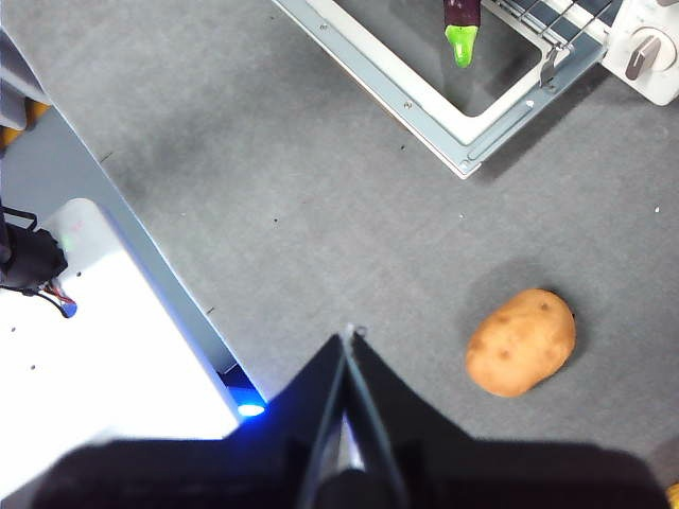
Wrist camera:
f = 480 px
How far is point <382, 321> from where the picture was taken? (Unit: mm) Roughly is fine.

Around 430 millimetres

How far is the open door at <424, 101> from where the picture was taken? (Unit: mm) Roughly is fine.

Around 421 millimetres

How far is point <54, 415> from where the picture was taken? (Unit: mm) Roughly is fine.

Around 470 millimetres

How far is point <376, 263> from where the picture was taken? (Unit: mm) Roughly is fine.

Around 443 millimetres

